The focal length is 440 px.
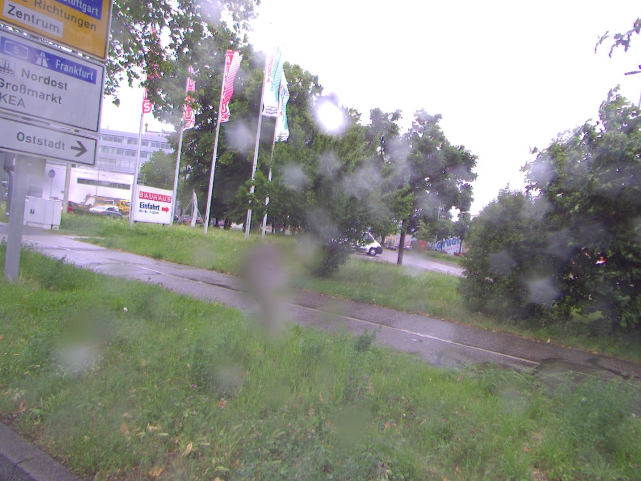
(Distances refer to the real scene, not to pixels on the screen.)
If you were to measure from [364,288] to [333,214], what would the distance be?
7.05 ft

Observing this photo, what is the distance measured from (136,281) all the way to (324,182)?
16.9 ft

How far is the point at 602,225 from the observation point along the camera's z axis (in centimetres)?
866

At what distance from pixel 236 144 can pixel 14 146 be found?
4030 centimetres

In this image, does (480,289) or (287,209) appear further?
(287,209)

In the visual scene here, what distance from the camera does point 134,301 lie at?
6.62 metres

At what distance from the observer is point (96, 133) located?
7.94 meters

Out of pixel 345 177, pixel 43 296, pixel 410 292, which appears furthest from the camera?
pixel 345 177

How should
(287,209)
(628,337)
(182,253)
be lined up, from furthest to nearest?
(182,253) → (287,209) → (628,337)

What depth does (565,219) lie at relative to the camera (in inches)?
369

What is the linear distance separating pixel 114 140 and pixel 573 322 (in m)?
9.76

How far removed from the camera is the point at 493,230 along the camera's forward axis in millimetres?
9561

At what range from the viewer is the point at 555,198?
9.32 metres

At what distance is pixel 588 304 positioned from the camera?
851 centimetres

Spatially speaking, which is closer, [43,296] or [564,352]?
[43,296]

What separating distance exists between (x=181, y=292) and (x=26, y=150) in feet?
10.6

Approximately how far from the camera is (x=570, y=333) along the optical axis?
8426 mm

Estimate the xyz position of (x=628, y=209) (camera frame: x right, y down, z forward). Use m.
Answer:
(5.72, -0.56, 7.76)

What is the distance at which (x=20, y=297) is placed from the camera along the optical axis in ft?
22.4

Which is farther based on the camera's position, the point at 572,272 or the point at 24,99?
the point at 572,272

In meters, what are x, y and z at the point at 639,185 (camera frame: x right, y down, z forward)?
(6.02, -1.00, 7.87)

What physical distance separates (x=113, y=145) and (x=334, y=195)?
710 centimetres

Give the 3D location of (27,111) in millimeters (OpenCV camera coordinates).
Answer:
(-4462, -1883, 7200)
